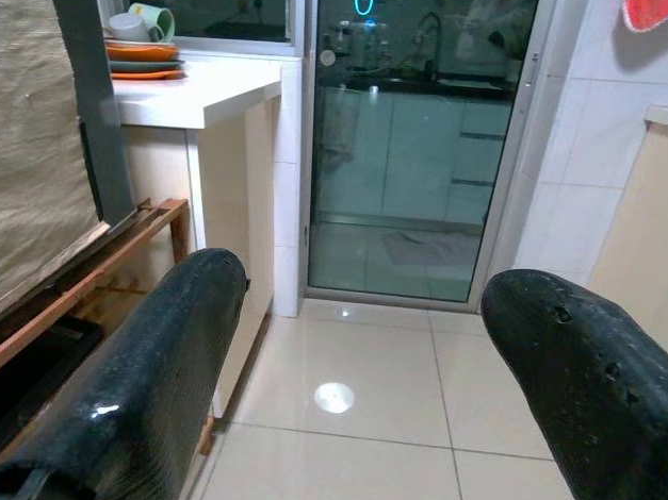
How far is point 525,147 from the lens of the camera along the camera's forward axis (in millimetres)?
1071

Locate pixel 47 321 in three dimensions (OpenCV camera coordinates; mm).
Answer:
(-282, 71, 424)

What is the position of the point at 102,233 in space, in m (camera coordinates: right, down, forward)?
(-0.272, -0.020, 0.505)

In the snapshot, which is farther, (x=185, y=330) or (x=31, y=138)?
(x=31, y=138)

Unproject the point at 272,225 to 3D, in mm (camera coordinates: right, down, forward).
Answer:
(-163, -67, 1127)

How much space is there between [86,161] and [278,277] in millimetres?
768

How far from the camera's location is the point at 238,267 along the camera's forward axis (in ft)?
0.327

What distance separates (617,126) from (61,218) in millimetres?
1075

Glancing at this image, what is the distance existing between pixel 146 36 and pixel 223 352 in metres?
1.015

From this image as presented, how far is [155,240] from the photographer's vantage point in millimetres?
674

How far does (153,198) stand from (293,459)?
2.028 feet

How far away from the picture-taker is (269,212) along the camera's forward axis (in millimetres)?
1094

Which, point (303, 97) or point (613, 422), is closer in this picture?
point (613, 422)

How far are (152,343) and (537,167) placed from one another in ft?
3.650

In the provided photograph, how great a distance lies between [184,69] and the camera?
39.73 inches

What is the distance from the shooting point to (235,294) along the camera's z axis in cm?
9.9

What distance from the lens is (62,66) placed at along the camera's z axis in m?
0.427

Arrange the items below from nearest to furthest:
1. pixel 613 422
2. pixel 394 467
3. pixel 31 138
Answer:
1. pixel 613 422
2. pixel 31 138
3. pixel 394 467

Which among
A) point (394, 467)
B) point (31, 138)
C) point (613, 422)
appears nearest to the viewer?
point (613, 422)

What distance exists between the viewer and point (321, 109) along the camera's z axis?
1.179 meters

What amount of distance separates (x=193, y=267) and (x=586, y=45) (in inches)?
43.07

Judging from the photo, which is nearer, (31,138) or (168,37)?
(31,138)

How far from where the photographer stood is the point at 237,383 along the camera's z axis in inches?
42.48
